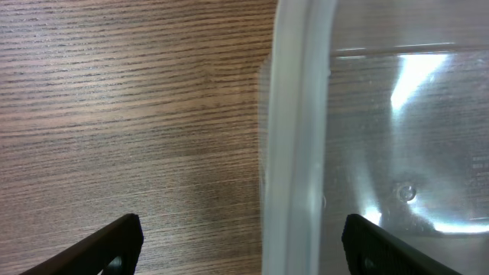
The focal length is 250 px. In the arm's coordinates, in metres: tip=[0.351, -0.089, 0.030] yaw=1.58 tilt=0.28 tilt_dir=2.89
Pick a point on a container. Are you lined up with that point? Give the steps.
Container: pixel (374, 94)
Where the gripper would land: (237, 184)
Gap right in the image: about 0.073 m
Gap up in the image: about 0.050 m
Image right, in the arm's axes = (cos(yaw), sin(yaw)) = (cos(1.58), sin(1.58)) = (-0.009, 1.000)
Image up, in the arm's axes = (-sin(yaw), cos(yaw)) = (-1.000, -0.009)
Move = gap right * image right + gap up * image up = 0.073 * (-0.009, 1.000) + 0.050 * (-1.000, -0.009) = (-0.051, 0.073) m
Goal = tip + move = (0.351, -0.089) + (-0.051, 0.073) = (0.300, -0.016) m
Length of the move = sqrt((-0.051)^2 + 0.073^2) = 0.089 m
Lined up (within 0.02 m)? 0.089 >= 0.02, so no
